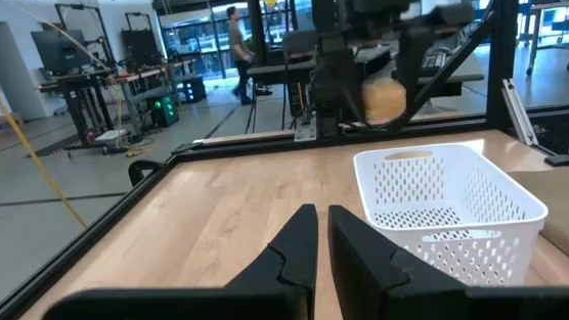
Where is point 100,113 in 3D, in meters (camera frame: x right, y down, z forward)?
(-2.165, -0.543, 3.957)

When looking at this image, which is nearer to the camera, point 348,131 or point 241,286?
point 241,286

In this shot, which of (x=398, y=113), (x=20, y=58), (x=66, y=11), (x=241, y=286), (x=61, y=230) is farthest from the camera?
(x=20, y=58)

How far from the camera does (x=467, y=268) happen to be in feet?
0.91

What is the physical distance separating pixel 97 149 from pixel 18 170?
80.3 cm

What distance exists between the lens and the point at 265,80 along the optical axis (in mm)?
1224

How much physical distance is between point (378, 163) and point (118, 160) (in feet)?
12.08

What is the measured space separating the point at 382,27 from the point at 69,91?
4202 mm

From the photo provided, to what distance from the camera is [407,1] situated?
269 mm

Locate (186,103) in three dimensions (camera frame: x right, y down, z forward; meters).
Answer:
(-1.520, -0.877, 5.221)

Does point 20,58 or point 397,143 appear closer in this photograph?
point 397,143

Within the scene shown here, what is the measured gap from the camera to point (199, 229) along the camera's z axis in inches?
19.37

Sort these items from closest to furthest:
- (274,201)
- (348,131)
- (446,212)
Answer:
1. (446,212)
2. (274,201)
3. (348,131)

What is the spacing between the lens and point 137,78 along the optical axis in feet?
13.12

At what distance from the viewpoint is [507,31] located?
64.9 cm

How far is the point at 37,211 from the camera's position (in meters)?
2.65

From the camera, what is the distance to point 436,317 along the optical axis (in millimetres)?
42

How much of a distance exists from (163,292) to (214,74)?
499.9 cm

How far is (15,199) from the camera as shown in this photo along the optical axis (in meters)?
2.92

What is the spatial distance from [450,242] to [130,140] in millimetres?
4105

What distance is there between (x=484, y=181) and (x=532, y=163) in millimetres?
273

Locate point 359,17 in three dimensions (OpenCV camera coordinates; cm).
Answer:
(7.0, -13.1, 30.4)

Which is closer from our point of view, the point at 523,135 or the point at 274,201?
the point at 274,201
